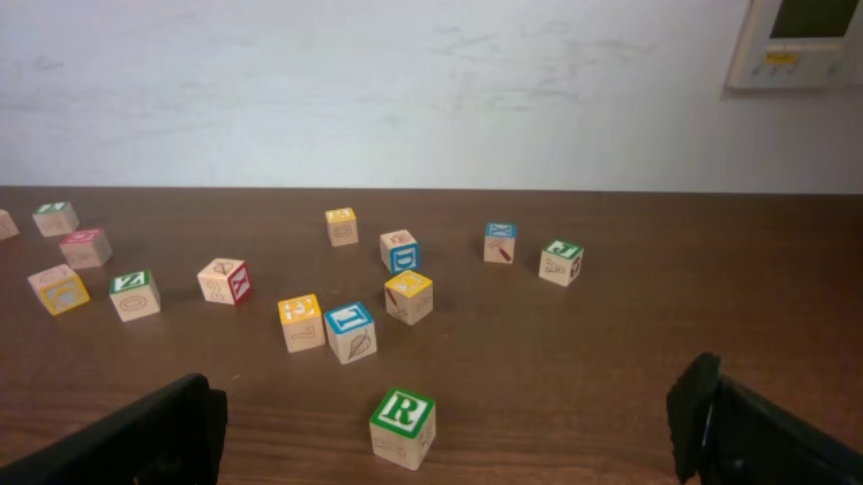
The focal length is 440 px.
What is the distance that the fingertips are from the green-topped cube near column 402, row 418, in metres? Roughly is fine. Answer: About 0.17m
